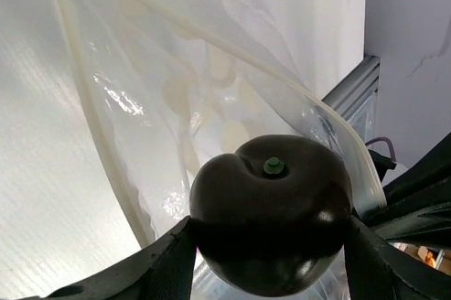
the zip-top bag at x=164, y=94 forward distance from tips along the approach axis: 7.6 in.
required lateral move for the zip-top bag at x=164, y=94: Left.
